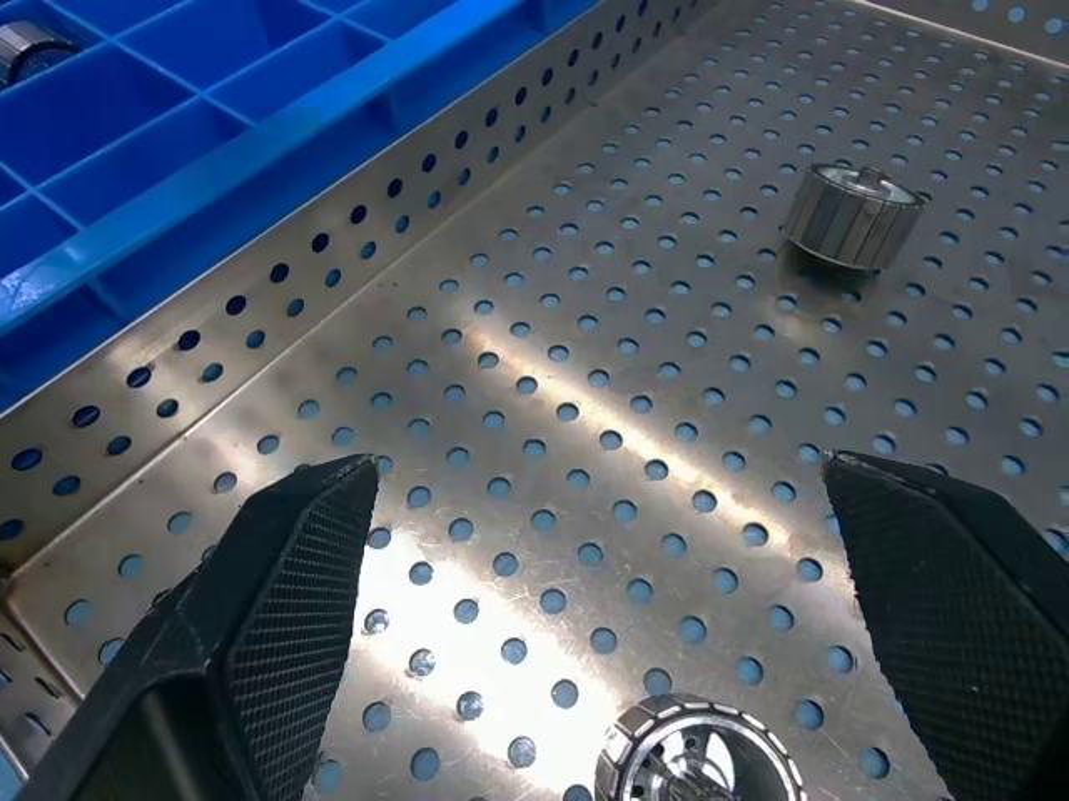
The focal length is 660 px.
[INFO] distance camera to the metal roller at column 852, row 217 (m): 0.213
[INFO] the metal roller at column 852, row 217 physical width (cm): 3.8
